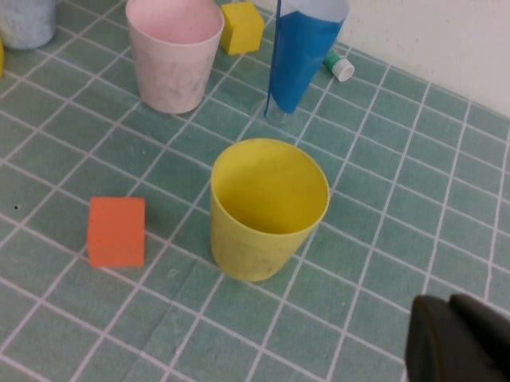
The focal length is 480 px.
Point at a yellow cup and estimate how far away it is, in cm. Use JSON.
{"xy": [269, 190], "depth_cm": 36.2}
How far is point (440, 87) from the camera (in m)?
0.557
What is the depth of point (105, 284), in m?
0.339
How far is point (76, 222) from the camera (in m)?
0.363
